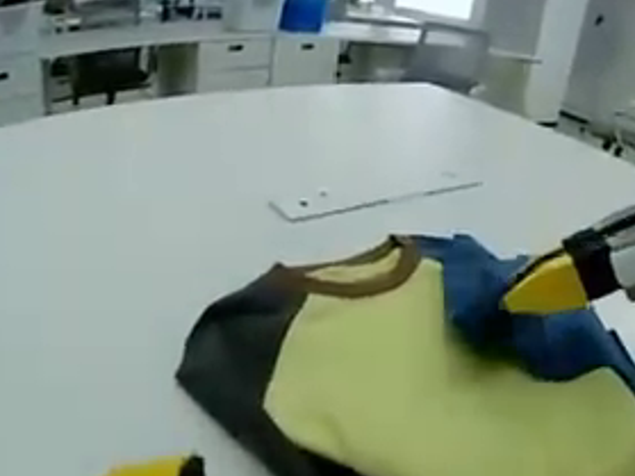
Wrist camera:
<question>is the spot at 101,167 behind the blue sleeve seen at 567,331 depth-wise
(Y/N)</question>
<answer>Y</answer>
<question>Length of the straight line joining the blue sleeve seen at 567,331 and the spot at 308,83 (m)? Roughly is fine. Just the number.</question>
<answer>2.48</answer>
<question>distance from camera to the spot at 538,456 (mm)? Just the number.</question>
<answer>206</answer>
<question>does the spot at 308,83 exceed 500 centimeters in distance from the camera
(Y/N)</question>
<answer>N</answer>
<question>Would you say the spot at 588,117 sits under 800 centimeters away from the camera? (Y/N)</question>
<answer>Y</answer>
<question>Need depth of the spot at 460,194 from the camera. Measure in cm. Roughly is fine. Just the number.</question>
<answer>59</answer>
